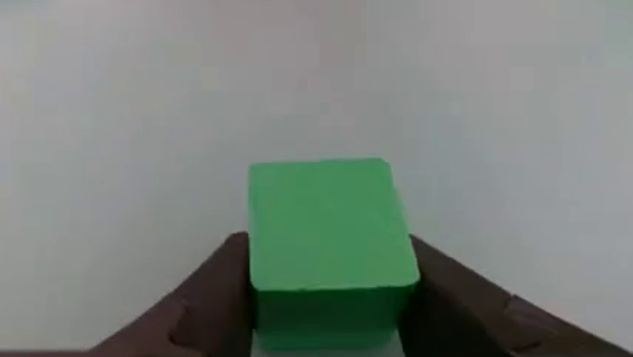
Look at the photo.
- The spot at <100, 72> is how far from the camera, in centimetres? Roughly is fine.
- Its depth is about 16 centimetres.
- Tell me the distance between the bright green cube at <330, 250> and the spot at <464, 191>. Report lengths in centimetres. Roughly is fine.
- Approximately 6 centimetres.
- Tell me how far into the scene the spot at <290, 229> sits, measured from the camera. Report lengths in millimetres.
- About 91 millimetres from the camera.
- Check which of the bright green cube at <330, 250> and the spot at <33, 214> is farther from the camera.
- the spot at <33, 214>
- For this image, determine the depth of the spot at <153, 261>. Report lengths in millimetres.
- The camera is 114 millimetres from the spot at <153, 261>.
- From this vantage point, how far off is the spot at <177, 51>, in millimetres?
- Approximately 164 millimetres.
